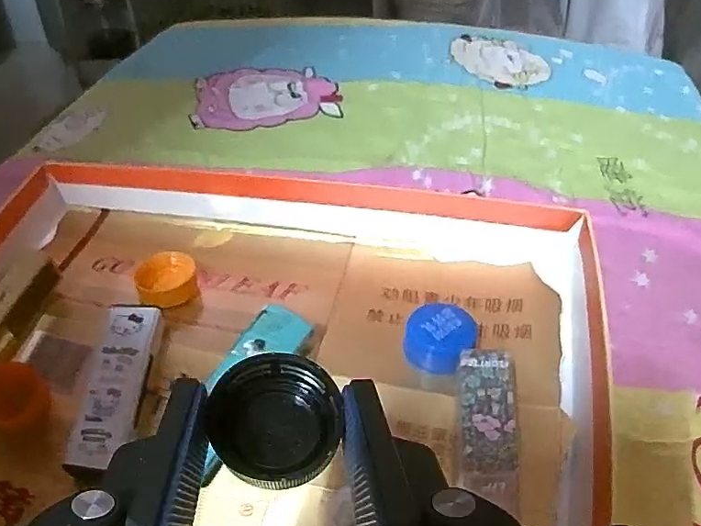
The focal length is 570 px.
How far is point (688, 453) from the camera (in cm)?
17.0
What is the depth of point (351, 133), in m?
0.36
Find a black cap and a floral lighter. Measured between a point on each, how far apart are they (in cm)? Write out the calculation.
Black cap: at (274, 431), depth ≈ 11.8 cm
Floral lighter: at (486, 425), depth ≈ 17.4 cm
Difference in the image plane ≈ 7.3 cm
Depth difference = 17.4 - 11.8 = 5.6 cm
Straight-line distance = √(difference in the image plane² + depth difference²) = √(7.3² + 5.6²) = 9.2 cm
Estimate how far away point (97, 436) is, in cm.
19.7
